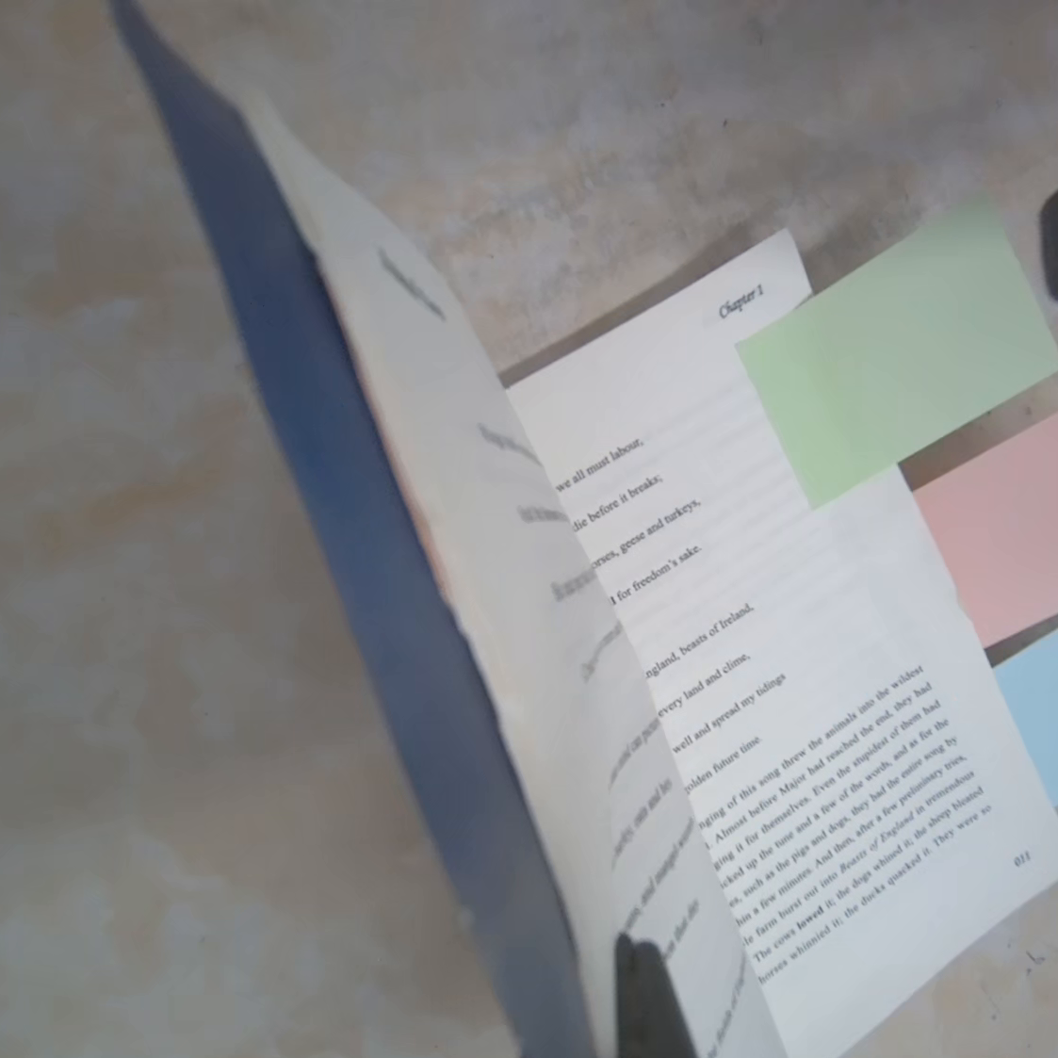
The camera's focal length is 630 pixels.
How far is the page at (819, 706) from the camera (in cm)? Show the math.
True span ≈ 20.8 cm
Opposite edges: (643, 315), (938, 970)
Apparent span = √((938 − 643)² + (970 − 315)²) = 718 px
Depth = focal length × true span / apparent span = 630 × 20.8 / 718 = 18.3 cm
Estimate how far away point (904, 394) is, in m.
0.192
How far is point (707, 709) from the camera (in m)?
0.182
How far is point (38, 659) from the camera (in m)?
0.154
